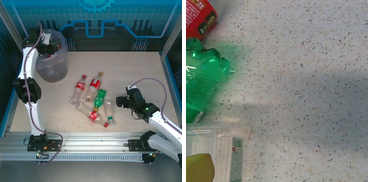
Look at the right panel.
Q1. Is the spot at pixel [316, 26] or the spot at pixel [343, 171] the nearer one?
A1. the spot at pixel [343, 171]

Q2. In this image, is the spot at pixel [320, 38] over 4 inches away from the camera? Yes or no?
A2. yes

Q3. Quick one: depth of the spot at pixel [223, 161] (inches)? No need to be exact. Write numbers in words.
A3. seven inches

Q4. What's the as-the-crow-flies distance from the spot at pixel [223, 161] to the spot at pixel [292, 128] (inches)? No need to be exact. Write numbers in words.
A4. three inches

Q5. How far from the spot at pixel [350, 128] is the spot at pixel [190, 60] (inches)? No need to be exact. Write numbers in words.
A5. seven inches

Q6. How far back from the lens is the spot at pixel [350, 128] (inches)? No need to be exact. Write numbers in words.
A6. eight inches

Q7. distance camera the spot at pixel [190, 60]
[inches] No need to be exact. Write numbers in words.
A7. eight inches

